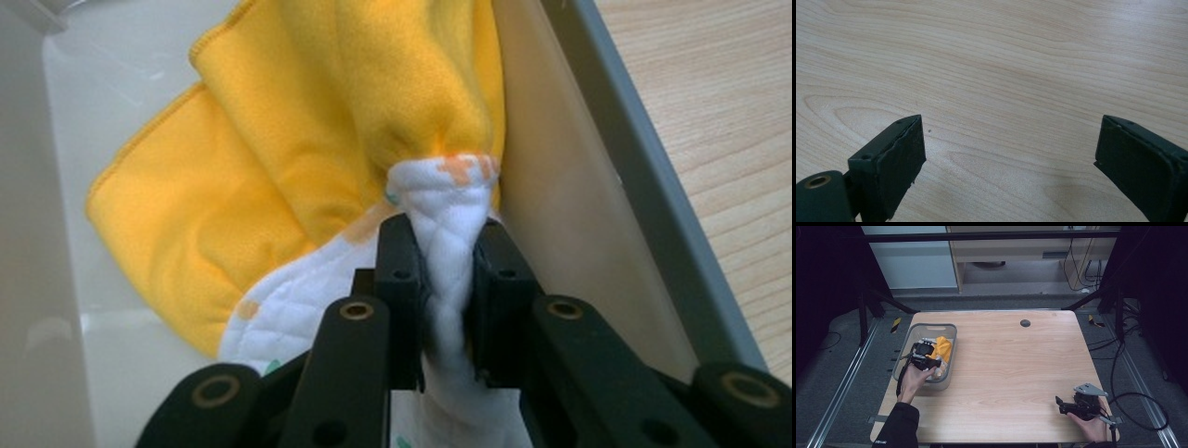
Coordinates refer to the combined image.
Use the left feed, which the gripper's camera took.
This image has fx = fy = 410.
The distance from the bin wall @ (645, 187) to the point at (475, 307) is 1.8 inches.
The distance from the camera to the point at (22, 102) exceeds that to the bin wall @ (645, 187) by 3.1 inches.
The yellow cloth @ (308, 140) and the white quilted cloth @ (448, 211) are 2.3 inches apart.
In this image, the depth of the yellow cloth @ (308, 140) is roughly 5.0 inches.
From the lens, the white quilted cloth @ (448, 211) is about 3.5 inches away.
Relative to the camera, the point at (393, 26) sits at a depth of 3.3 inches.
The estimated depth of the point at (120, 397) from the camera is 6.2 inches.
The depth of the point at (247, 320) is 4.5 inches.
